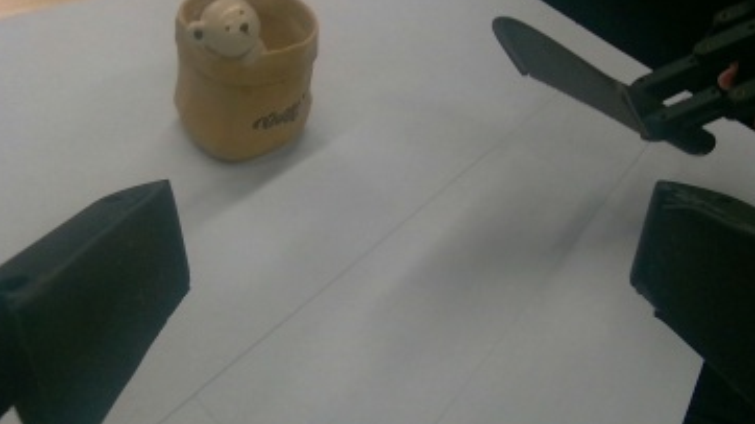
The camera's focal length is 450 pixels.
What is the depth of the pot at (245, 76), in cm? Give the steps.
Physical span ~ 7.5 cm
Edge pixels: (178, 73), (312, 76)
Apparent span = sqrt((312 - 178)**2 + (76 - 73)**2) = 134 px
Depth = focal length * physical span / apparent span = 450 * 7.5 / 134 = 25.2 cm
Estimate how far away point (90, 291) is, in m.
0.063
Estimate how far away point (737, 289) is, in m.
0.069
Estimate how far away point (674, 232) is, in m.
0.079
